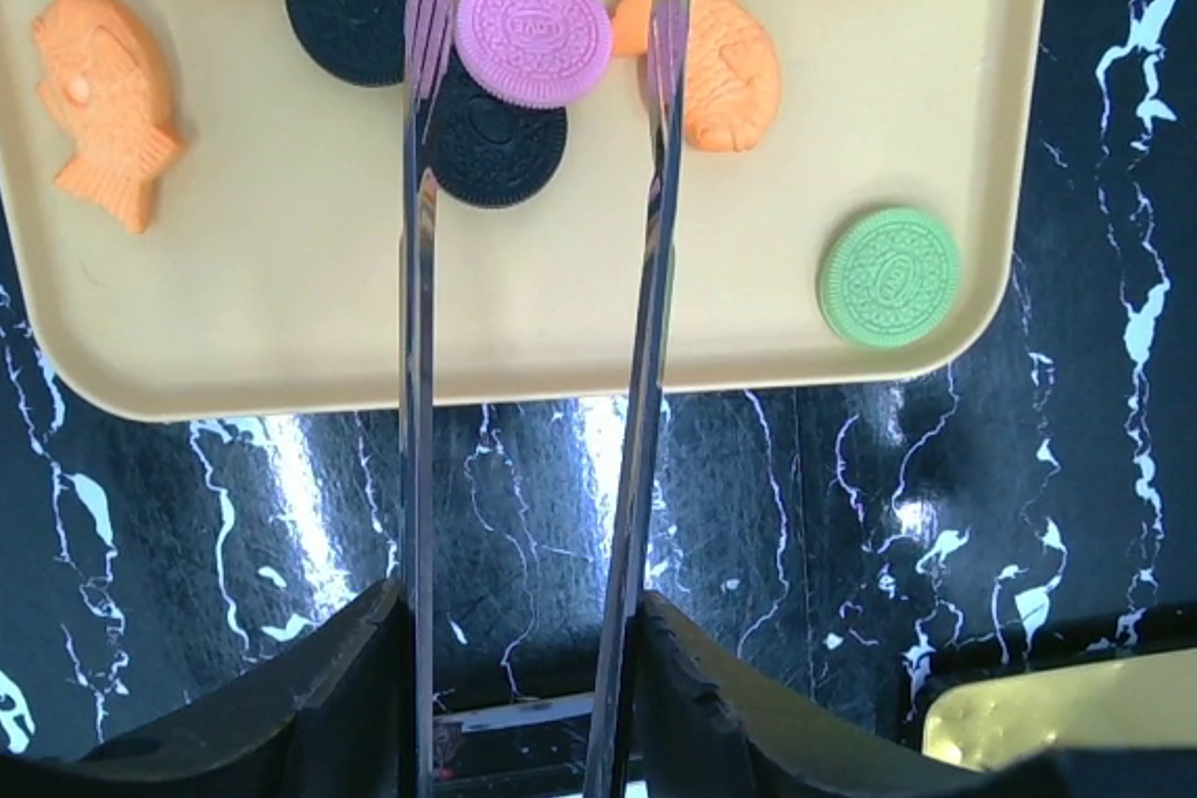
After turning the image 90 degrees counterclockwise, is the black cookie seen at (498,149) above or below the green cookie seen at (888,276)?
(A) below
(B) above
A

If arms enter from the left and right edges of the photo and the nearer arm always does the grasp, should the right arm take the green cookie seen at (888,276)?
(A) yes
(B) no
A

